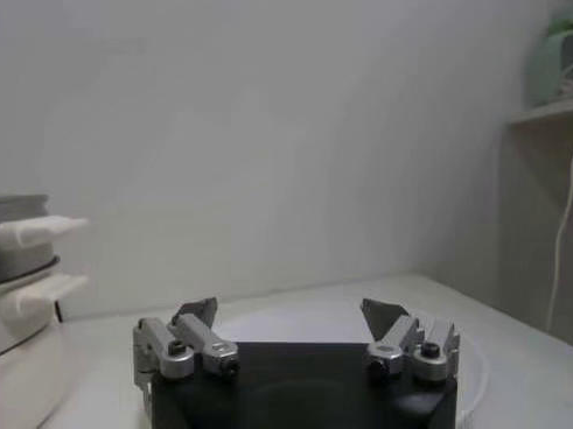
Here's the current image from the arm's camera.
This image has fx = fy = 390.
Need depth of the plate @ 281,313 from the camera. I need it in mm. 607 millimetres
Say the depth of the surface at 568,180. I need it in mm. 966 millimetres
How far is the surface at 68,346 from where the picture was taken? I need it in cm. 55.7 centimetres
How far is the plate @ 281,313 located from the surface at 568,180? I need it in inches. 32.3 inches
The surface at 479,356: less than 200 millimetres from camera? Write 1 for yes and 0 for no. 0
